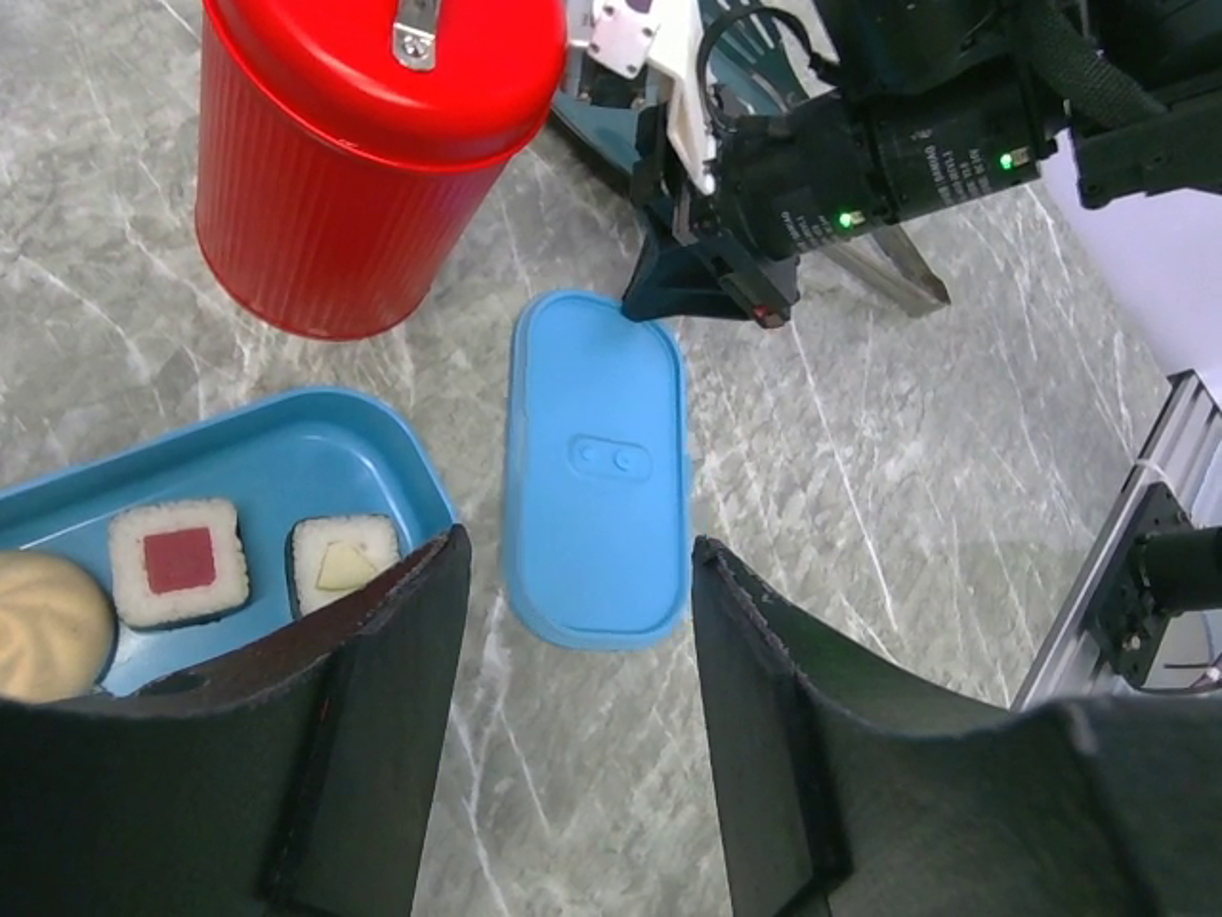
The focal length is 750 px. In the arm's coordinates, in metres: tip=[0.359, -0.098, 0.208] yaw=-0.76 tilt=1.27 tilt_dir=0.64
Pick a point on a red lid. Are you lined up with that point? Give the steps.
Red lid: pixel (319, 56)
Going straight down, the gripper lands at: (379, 643)
Error right in the picture ≈ -0.063 m
Error up in the picture ≈ 0.135 m
Picture right, in the arm's axes = (cos(yaw), sin(yaw)) = (cos(-0.76), sin(-0.76)) = (0.725, -0.689)
Picture up, in the arm's axes = (-sin(yaw), cos(yaw)) = (0.689, 0.725)
Move = error right × picture right + error up × picture up = -0.063 × (0.725, -0.689) + 0.135 × (0.689, 0.725) = (0.047, 0.141) m
New position = tip + move = (0.359, -0.098) + (0.047, 0.141) = (0.406, 0.043) m
Distance to move = √(0.047² + 0.141²) = 0.149 m
Lined up (within 0.02 m)? 0.149 ≥ 0.02, so no
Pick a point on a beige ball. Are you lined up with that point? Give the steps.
Beige ball: pixel (58, 621)
Going straight down, the gripper lands at: (379, 643)
Error right in the picture ≈ -0.108 m
Error up in the picture ≈ -0.004 m
Picture right, in the arm's axes = (cos(yaw), sin(yaw)) = (cos(-0.76), sin(-0.76)) = (0.725, -0.689)
Picture up, in the arm's axes = (-sin(yaw), cos(yaw)) = (0.689, 0.725)
Move = error right × picture right + error up × picture up = -0.108 × (0.725, -0.689) + (-0.004) × (0.689, 0.725) = (-0.081, 0.072) m
New position = tip + move = (0.359, -0.098) + (-0.081, 0.072) = (0.278, -0.026) m
Distance to move = √((-0.081)² + 0.072²) = 0.108 m
Lined up (within 0.02 m)? 0.108 ≥ 0.02, so no
